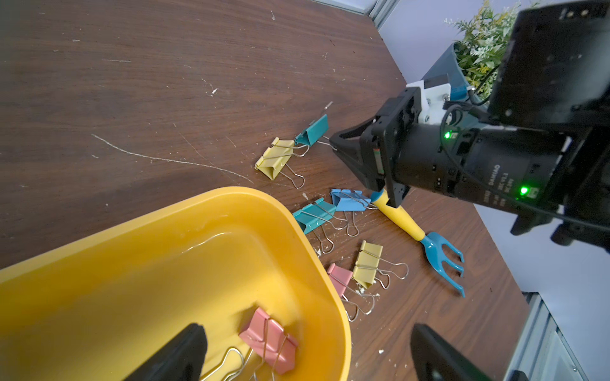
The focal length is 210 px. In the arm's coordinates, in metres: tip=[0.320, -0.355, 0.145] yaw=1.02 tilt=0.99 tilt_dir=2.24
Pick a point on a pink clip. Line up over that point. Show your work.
Pink clip: at (267, 340)
Where the gripper would land: (244, 318)
Error right in the image ~ 0.019 m
Error up in the image ~ -0.015 m
Image right, in the arm's axes = (cos(yaw), sin(yaw)) = (cos(1.02), sin(1.02)) = (0.523, 0.852)
Image up, in the arm's axes = (-sin(yaw), cos(yaw)) = (-0.852, 0.523)
Move = error right * image right + error up * image up = 0.019 * (0.523, 0.852) + (-0.015) * (-0.852, 0.523) = (0.023, 0.008) m
Goal = tip + move = (0.320, -0.355) + (0.023, 0.008) = (0.343, -0.347) m
Distance to move = sqrt(0.023**2 + 0.008**2) = 0.024 m
Lined up before moving (within 0.02 m)? 0.024 >= 0.02, so no
